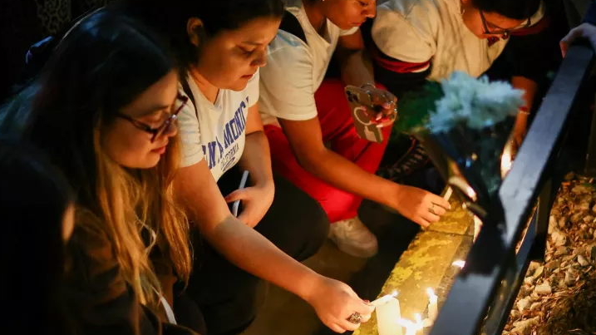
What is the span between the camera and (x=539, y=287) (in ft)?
8.52

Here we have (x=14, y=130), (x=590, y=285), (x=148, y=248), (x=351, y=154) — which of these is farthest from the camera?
(x=351, y=154)

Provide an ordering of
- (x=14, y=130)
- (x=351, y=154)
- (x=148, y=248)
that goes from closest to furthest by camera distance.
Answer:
(x=14, y=130), (x=148, y=248), (x=351, y=154)

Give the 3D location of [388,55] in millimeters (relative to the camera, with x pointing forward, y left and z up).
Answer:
(3086, -374, 463)

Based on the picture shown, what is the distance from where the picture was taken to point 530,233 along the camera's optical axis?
89.4 inches

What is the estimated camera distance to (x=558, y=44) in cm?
317

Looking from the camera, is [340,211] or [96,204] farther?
[340,211]

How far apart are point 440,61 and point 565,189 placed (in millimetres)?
734

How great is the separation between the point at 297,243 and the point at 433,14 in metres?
1.05

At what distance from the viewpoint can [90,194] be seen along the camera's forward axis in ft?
5.87

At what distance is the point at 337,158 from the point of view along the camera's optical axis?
9.58ft

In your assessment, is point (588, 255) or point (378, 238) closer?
point (588, 255)

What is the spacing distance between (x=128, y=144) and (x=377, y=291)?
5.45 feet

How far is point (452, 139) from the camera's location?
163 cm

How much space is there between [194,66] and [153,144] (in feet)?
1.83

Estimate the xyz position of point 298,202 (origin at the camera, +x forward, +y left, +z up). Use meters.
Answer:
(2.86, 0.00, -0.13)

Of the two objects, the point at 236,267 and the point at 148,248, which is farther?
the point at 236,267

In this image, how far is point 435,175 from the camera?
11.4 ft

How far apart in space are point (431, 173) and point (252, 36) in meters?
1.57

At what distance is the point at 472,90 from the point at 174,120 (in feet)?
2.38

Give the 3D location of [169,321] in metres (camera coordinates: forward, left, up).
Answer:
(2.15, 0.38, -0.45)

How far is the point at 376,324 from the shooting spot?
2.60 meters

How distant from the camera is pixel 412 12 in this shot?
293 cm
